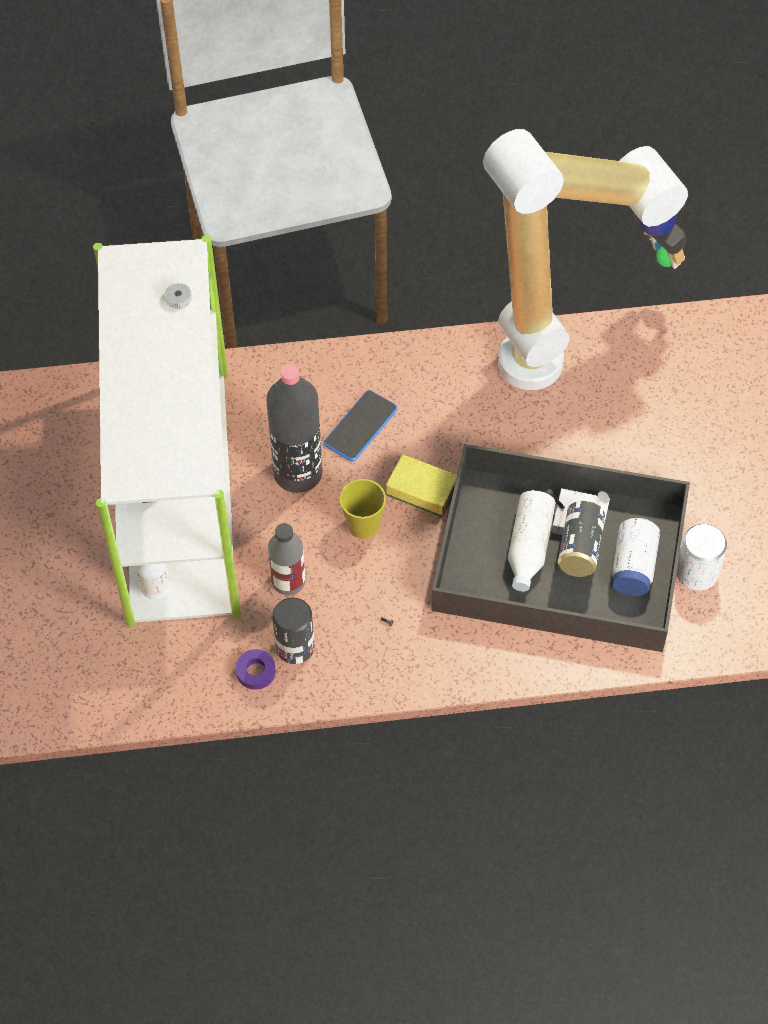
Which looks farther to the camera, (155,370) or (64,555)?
(64,555)

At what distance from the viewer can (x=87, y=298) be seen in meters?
4.923

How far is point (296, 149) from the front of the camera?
456.7 cm

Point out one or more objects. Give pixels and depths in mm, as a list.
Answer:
- jar [635, 556]: 3358 mm
- phone [360, 425]: 3578 mm

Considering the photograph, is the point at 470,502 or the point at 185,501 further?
the point at 470,502

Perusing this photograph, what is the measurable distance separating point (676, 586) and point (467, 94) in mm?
2252

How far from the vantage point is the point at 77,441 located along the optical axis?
357.3cm

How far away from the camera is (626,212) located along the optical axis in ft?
16.590

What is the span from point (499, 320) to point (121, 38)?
2.242m

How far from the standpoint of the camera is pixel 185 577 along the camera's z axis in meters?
3.417

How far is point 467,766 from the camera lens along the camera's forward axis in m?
4.265

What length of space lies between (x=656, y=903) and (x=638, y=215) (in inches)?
60.59

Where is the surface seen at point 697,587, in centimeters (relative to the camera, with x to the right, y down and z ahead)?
(54.0, 13.0, 339.4)

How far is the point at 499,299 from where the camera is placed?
491.5cm

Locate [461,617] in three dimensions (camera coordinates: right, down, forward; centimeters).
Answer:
(13.3, 18.1, 338.3)

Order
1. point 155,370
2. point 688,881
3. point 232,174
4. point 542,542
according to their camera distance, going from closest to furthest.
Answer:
1. point 155,370
2. point 542,542
3. point 688,881
4. point 232,174

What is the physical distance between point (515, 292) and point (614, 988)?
1494 mm

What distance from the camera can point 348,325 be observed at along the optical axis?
487.6 centimetres
